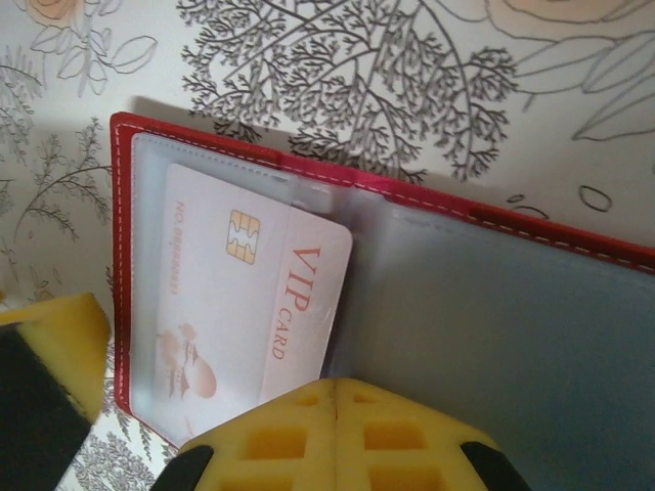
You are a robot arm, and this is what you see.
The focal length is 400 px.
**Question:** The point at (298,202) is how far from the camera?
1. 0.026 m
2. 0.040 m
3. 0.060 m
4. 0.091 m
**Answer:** 4. 0.091 m

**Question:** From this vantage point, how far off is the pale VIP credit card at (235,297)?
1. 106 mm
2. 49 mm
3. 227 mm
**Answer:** 1. 106 mm

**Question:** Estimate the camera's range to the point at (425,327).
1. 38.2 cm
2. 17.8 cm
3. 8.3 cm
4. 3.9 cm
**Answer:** 3. 8.3 cm

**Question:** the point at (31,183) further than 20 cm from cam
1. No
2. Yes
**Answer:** 1. No

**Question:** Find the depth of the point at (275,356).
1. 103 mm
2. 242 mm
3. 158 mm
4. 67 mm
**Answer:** 1. 103 mm

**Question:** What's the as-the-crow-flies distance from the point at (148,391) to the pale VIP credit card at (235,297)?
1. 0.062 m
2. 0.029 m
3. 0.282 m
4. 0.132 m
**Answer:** 1. 0.062 m

